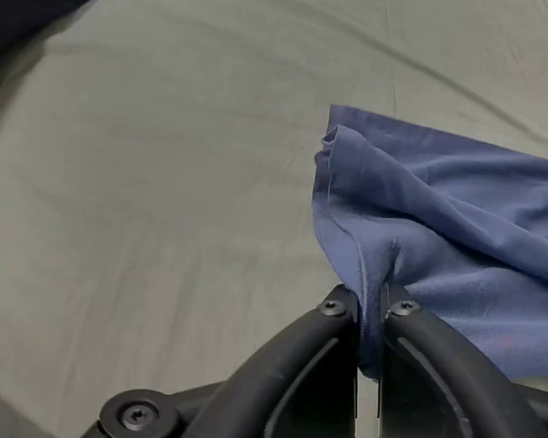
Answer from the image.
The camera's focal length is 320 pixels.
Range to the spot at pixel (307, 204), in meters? About 0.252 m
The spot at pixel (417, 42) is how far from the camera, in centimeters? About 34.4 cm
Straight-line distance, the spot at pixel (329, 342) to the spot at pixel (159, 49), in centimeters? About 37.1 cm
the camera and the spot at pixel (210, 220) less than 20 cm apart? No
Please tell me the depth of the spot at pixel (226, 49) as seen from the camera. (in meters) About 0.331 m
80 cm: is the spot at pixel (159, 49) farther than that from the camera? No
